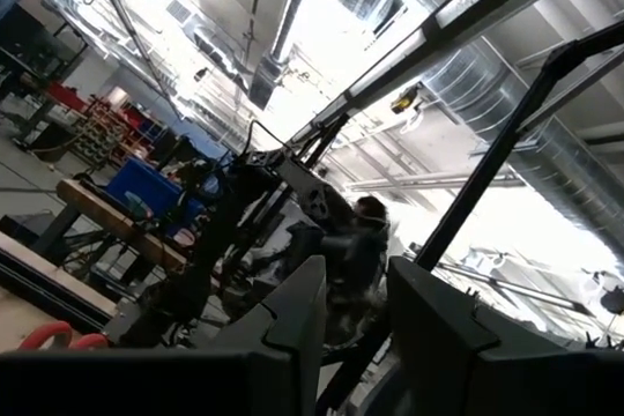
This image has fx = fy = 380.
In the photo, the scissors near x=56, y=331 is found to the left of the gripper.
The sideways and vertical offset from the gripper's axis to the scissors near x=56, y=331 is 7.2 inches left and 3.7 inches down.
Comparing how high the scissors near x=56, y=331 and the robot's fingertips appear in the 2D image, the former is lower.
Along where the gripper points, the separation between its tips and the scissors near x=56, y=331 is 3.8 inches.
